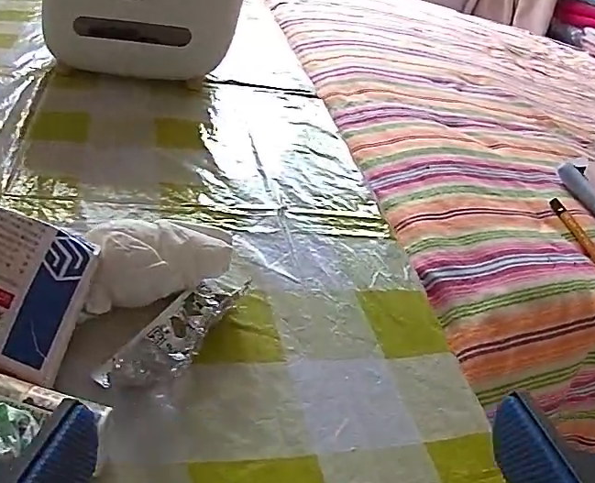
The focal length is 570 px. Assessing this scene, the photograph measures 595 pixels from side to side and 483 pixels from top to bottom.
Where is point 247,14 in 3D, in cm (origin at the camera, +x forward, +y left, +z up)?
(84.6, 8.0, 36.2)

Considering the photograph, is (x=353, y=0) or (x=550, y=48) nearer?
(x=353, y=0)

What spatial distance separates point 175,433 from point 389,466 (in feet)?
0.314

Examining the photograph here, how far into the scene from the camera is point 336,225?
1.297 ft

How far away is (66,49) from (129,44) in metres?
0.064

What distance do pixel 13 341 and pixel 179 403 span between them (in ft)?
0.256

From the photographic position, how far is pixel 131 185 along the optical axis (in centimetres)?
37.5

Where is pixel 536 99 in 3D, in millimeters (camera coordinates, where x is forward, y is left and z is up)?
(840, -389, 232)

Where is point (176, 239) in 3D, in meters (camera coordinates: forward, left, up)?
(0.285, 0.062, 0.001)

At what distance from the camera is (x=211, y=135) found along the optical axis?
1.525 ft

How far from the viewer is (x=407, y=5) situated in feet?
4.168

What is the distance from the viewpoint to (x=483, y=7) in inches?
103.37

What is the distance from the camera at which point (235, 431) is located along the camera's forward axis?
235mm

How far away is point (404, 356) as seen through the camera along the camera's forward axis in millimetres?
300

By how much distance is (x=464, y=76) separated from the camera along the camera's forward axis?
2.704ft

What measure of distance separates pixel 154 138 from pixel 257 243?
151 mm

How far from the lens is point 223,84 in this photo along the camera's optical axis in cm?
57.2

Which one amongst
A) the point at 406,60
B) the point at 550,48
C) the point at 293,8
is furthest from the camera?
the point at 550,48

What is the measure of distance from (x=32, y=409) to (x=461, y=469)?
0.624ft

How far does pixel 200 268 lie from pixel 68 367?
86 millimetres

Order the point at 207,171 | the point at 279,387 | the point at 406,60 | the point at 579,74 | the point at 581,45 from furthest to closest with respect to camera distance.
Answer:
the point at 581,45 > the point at 579,74 > the point at 406,60 > the point at 207,171 > the point at 279,387

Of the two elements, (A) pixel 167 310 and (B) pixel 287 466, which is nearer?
(B) pixel 287 466

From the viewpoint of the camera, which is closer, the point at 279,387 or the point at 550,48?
the point at 279,387
